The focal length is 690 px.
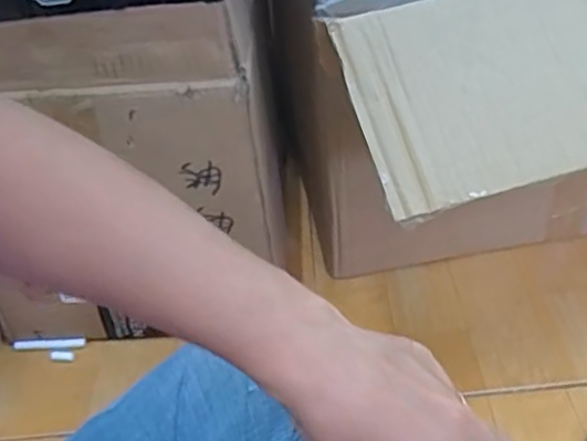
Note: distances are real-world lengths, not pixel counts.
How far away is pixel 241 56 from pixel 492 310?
1.315ft

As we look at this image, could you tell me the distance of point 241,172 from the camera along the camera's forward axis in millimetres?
626

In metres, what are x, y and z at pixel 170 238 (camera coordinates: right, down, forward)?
(-0.056, 0.008, 0.324)

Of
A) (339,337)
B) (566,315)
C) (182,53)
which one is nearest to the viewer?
(339,337)

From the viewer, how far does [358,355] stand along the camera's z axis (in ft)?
1.036

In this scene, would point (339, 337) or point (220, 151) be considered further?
point (220, 151)

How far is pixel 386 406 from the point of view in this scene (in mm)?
317

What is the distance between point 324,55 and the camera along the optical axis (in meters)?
0.605

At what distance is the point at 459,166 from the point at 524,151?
51 millimetres

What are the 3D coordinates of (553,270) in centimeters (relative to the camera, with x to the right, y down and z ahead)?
(30.6, 5.7, 79.2)

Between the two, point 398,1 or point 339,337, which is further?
point 398,1

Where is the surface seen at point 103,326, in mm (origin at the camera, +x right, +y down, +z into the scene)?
(-208, 116, 779)

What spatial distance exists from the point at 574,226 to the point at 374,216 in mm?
263

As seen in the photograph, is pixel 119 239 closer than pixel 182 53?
Yes

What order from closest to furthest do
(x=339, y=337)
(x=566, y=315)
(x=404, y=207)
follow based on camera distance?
(x=339, y=337)
(x=404, y=207)
(x=566, y=315)

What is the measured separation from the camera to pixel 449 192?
49.7 cm

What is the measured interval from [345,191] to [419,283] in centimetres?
15.4

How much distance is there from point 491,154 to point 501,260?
13.14 inches

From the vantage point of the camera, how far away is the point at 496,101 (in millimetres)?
521

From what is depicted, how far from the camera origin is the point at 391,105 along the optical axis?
0.530 metres

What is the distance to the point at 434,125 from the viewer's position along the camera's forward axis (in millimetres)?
523

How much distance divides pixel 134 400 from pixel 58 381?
24.6 centimetres

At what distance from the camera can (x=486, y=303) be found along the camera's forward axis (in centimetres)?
76.3
